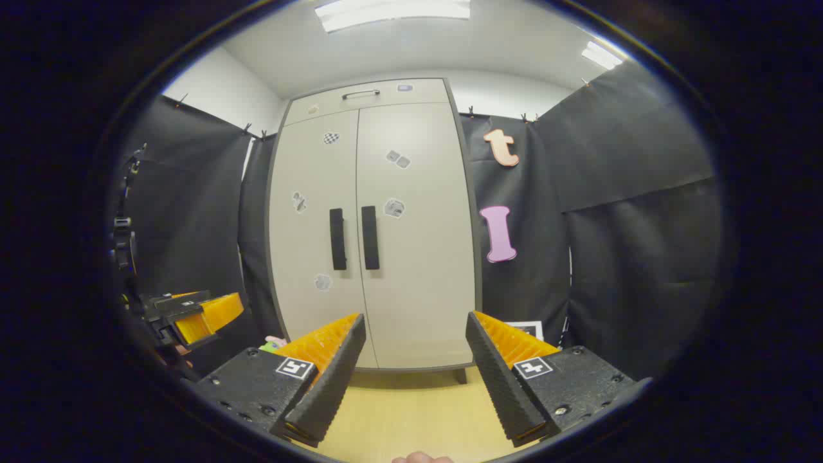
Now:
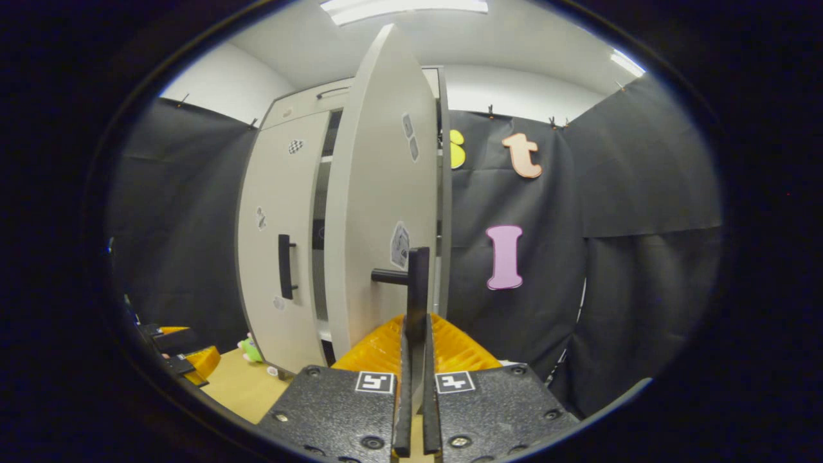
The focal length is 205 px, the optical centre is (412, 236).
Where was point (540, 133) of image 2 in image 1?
[514, 128]
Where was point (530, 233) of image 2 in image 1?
[516, 211]
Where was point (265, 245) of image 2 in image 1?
[306, 226]
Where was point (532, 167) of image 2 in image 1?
[511, 157]
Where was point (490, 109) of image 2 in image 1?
[470, 110]
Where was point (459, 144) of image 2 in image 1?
hidden
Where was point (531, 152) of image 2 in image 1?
[508, 144]
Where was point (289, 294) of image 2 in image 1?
[343, 266]
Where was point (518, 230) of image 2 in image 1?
[506, 209]
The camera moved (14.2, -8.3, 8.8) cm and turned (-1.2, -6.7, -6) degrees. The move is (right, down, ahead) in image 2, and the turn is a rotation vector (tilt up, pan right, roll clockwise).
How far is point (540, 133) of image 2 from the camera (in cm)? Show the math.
In image 1: (514, 128)
Lens distortion: too large to triangulate
Estimated depth ≈ 84.5 cm
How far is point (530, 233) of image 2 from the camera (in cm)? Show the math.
In image 1: (516, 211)
Lens distortion: too large to triangulate
Estimated depth ≈ 81.8 cm
